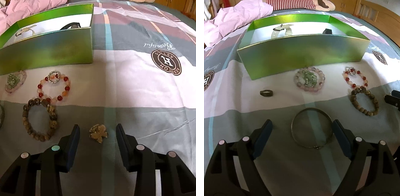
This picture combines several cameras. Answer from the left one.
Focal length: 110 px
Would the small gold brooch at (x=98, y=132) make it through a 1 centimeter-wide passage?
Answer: No.
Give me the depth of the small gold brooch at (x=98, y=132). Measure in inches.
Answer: The depth is 5.0 inches.
